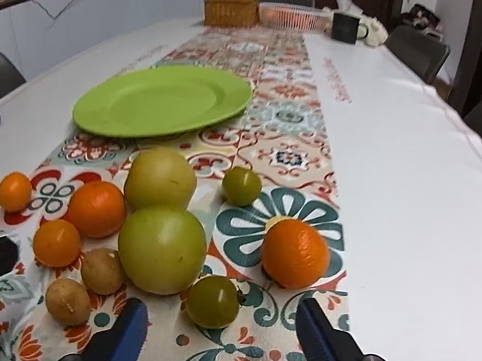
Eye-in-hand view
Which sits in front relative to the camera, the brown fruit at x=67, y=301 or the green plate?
The brown fruit.
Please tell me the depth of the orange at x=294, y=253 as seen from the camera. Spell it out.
One hundred fifty-four millimetres.
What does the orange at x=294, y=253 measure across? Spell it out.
Thirty-nine millimetres.
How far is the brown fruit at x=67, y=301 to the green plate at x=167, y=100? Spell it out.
Two hundred eighty-nine millimetres.
